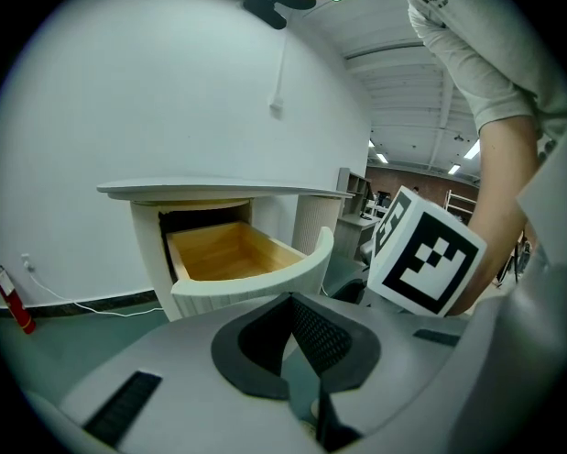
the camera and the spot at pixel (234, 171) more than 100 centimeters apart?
No.

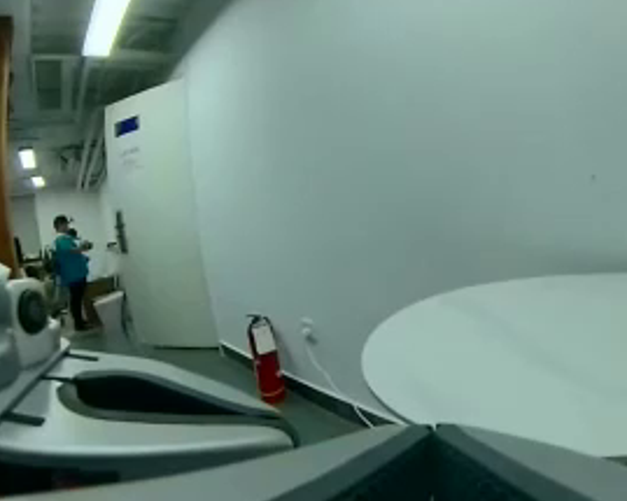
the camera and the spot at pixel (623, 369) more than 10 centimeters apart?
Yes.

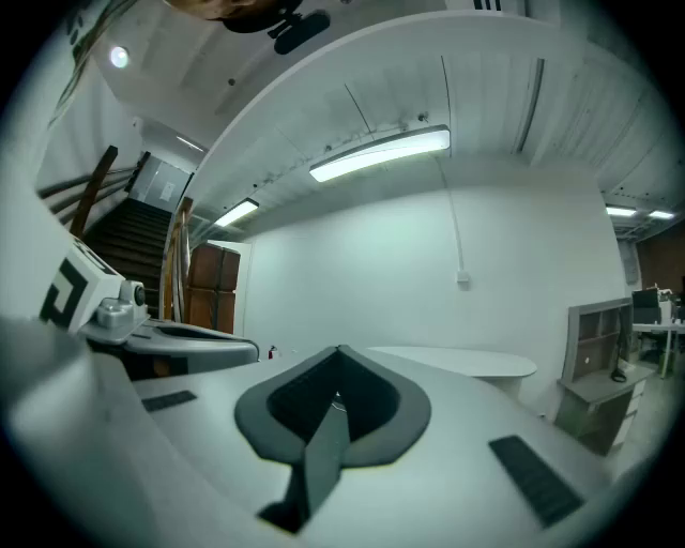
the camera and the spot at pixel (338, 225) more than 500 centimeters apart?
No.

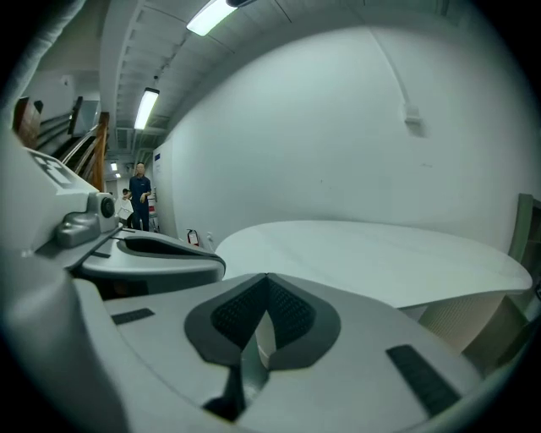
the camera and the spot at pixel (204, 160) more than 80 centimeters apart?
Yes.

